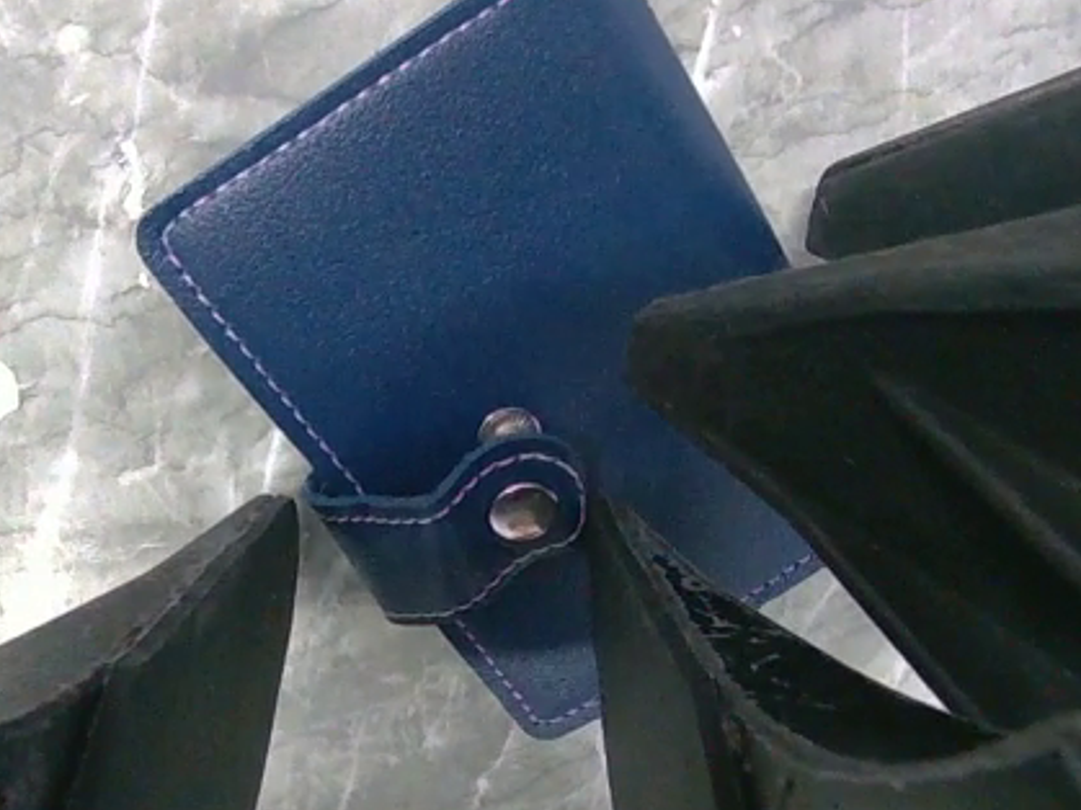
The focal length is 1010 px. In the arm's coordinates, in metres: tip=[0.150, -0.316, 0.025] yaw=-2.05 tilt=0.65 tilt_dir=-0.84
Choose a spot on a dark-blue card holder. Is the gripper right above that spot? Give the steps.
Dark-blue card holder: pixel (421, 259)
Going straight down, the gripper lands at: (488, 533)
Error right in the picture: about -0.009 m
Error up in the picture: about 0.041 m
Picture right, in the arm's axes = (cos(yaw), sin(yaw)) = (cos(-2.05), sin(-2.05)) = (-0.461, -0.887)
Picture up, in the arm's axes = (-sin(yaw), cos(yaw)) = (0.887, -0.461)
Move = error right * picture right + error up * picture up = -0.009 * (-0.461, -0.887) + 0.041 * (0.887, -0.461) = (0.041, -0.011) m
Goal = tip + move = (0.150, -0.316) + (0.041, -0.011) = (0.191, -0.327) m
Distance to move = sqrt(0.041^2 + (-0.011)^2) = 0.042 m
Lined up (within 0.02 m)? 0.042 >= 0.02, so no
